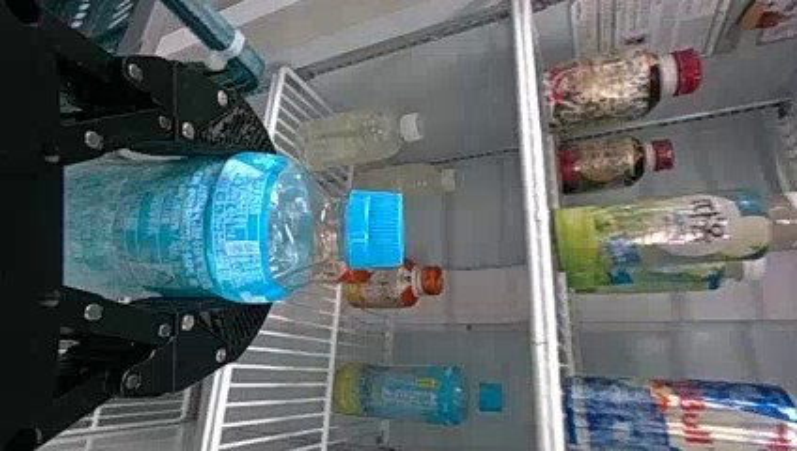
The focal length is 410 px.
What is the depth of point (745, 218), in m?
0.283
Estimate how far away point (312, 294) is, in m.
0.507
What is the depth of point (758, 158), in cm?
53.6
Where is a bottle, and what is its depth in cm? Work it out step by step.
Position in the image: (358, 136)
Endpoints: (300, 147), (421, 126)
Apparent size = √((421 - 300)² + (147 - 126)²) = 123 px
Physical size ≈ 14.6 cm
Depth = focal length × physical size / apparent size = 410 × 14.6 / 123 = 48.7 cm
